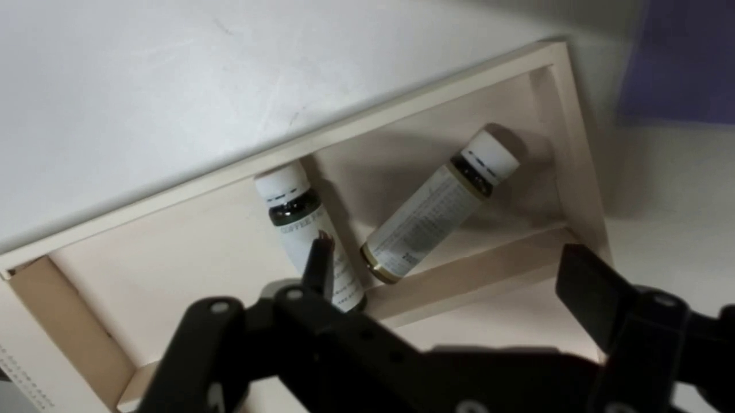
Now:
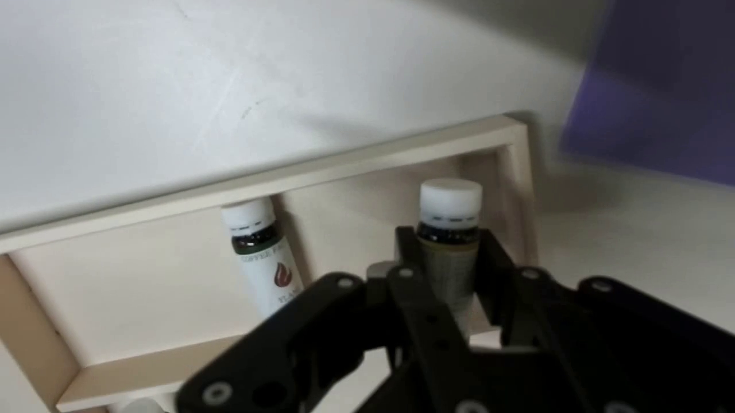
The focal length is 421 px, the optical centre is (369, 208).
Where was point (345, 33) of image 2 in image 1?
[383, 25]
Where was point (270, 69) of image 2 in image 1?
[313, 71]
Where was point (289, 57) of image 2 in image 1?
[331, 57]
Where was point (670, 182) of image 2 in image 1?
out of view
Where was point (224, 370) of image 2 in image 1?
on the gripper
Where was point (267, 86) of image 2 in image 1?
[312, 89]
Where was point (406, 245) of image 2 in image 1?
on the gripper
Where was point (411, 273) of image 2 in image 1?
on the gripper
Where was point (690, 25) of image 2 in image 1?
out of view
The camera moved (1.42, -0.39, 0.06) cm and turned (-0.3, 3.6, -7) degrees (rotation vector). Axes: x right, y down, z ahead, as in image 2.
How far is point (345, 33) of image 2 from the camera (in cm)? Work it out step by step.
Match in image 1: (383, 25)
Lens distortion: small
Corrected for the turn = (383, 25) rotated by (0.3, -3.6, 7) degrees = (379, 24)
Shift in x = 379 − 345 = 34 px
Pixels from centre = 379 − 369 = 10 px
Depth = (focal length × move right − pixels from centre × move ahead) / shift = (421 × 1.42 − 10 × 0.06) / 34 = (597.82 − 0.6) / 34 = 597.22 / 34 = 17.6 cm
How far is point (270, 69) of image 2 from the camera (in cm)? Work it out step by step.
Match in image 1: (313, 71)
Lens distortion: small
Corrected for the turn = (313, 71) rotated by (0.3, -3.6, 7) degrees = (303, 60)
Shift in x = 303 − 270 = 33 px
Pixels from centre = 303 − 369 = -66 px
Depth = (focal length × move right − pixels from centre × move ahead) / shift = (421 × 1.42 − (-66) × 0.06) / 33 = (597.82 − (-3.96)) / 33 = 601.78 / 33 = 18.2 cm
